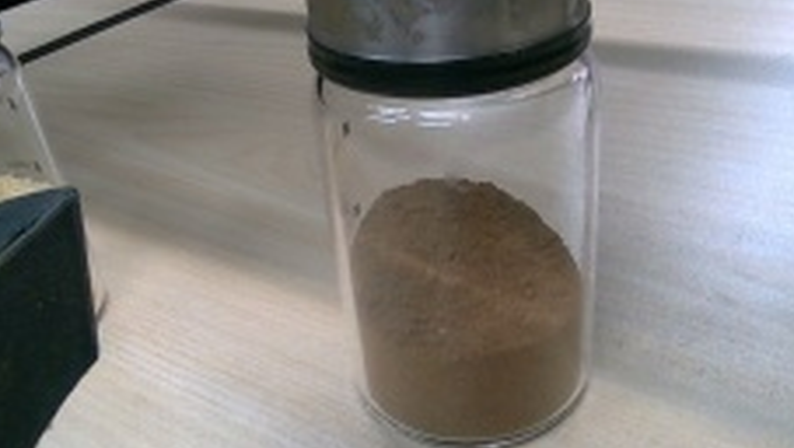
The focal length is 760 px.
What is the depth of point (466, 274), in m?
0.151
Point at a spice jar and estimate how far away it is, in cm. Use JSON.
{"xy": [449, 5], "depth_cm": 12.6}
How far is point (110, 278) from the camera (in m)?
0.249
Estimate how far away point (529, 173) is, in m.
0.143
